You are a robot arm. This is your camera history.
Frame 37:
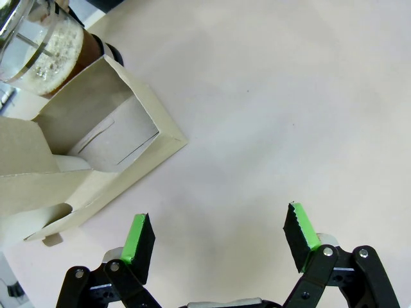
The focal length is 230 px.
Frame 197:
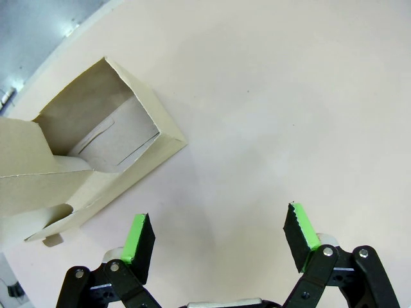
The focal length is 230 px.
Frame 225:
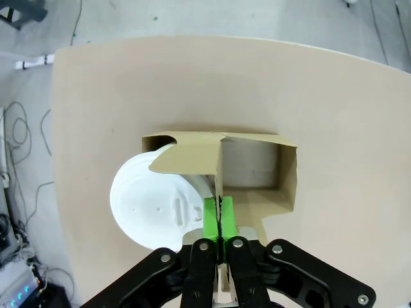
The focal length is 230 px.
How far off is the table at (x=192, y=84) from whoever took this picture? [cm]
33.6 cm.

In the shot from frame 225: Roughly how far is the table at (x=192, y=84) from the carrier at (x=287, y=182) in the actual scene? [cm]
20.3 cm.

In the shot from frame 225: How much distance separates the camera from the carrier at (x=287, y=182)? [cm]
32.7 cm.

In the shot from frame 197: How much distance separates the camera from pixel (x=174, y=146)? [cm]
22.2 cm.

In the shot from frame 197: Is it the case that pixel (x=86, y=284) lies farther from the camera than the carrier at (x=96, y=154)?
No.

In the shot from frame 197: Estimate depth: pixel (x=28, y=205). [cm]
14.7 cm.

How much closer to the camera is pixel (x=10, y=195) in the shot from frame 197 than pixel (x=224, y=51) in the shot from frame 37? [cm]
13.0 cm.

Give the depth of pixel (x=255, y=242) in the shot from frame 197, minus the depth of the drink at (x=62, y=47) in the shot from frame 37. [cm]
7.2 cm.

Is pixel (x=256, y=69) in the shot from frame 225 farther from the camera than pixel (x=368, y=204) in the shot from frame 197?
Yes.

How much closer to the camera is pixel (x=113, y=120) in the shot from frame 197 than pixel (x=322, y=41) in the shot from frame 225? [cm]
81.1 cm.

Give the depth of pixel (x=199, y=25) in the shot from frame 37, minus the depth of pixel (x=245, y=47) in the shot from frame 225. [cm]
-6.9 cm.

